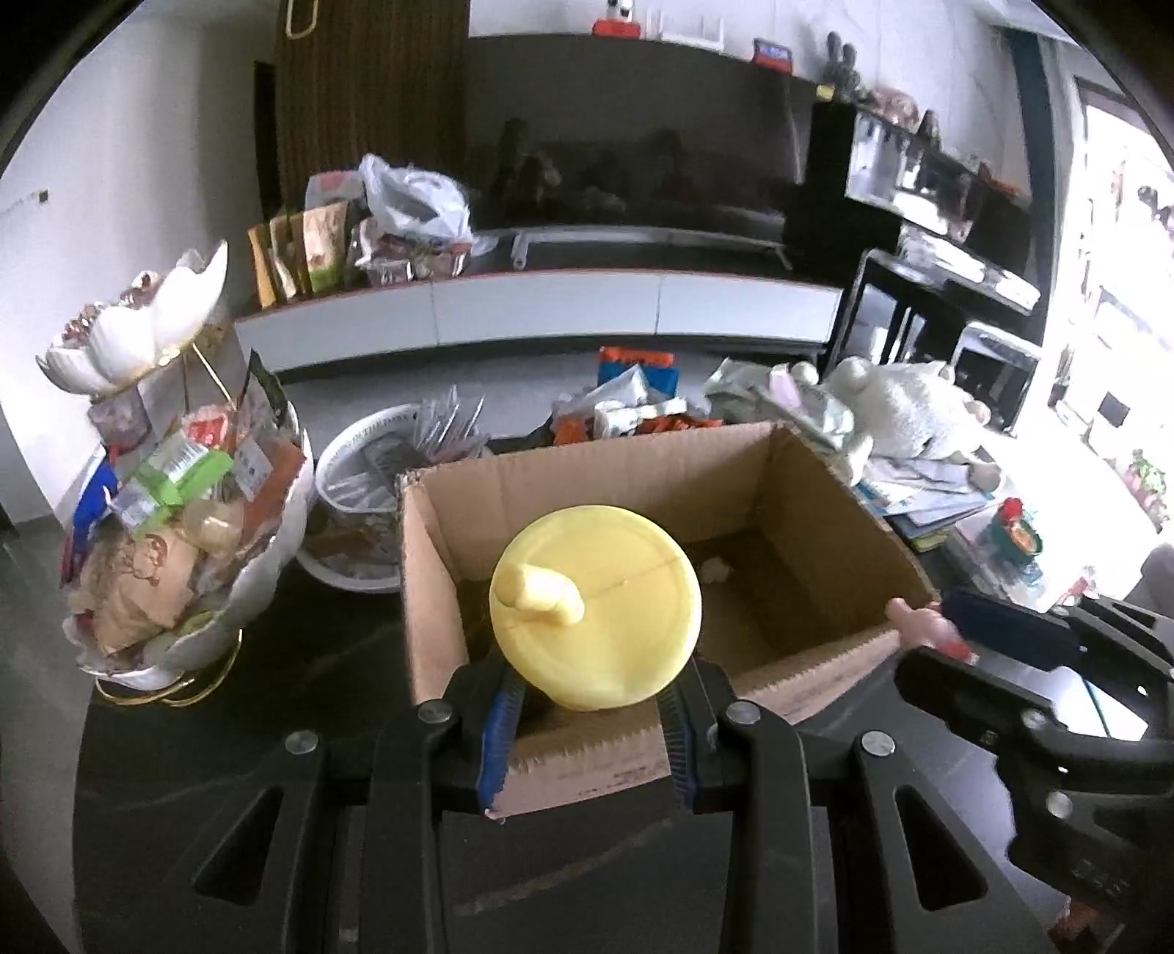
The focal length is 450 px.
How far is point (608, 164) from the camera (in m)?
1.129
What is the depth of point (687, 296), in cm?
121.3
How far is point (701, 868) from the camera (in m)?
0.203
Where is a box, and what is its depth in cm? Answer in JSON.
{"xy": [807, 470], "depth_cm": 25.0}
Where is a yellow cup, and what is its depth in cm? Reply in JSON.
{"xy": [596, 605], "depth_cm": 8.6}
